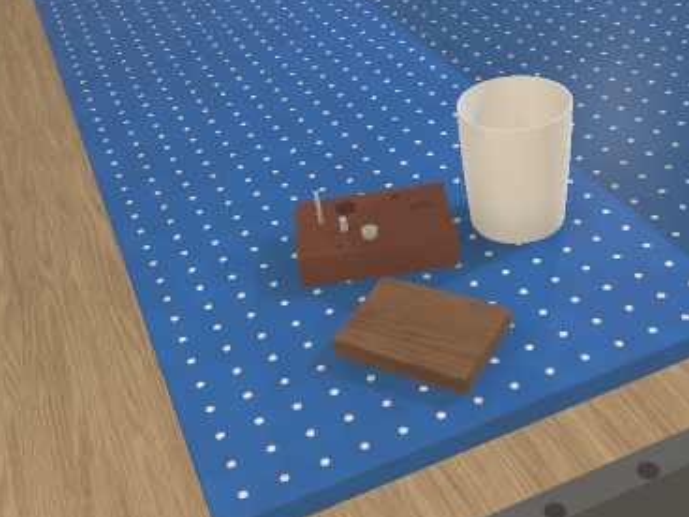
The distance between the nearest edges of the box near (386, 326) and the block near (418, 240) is 1.0 inches.
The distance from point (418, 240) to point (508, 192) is 4.1 inches.
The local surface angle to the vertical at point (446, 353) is 90°.
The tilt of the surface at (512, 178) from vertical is 3°.
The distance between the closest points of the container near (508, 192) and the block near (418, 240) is 0.9 inches.
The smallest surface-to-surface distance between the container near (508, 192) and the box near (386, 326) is 4.6 inches.
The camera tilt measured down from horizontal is 37°.
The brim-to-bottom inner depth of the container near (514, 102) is 5.4 inches.
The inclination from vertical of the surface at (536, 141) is 1°.
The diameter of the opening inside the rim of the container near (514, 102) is 4.5 inches.
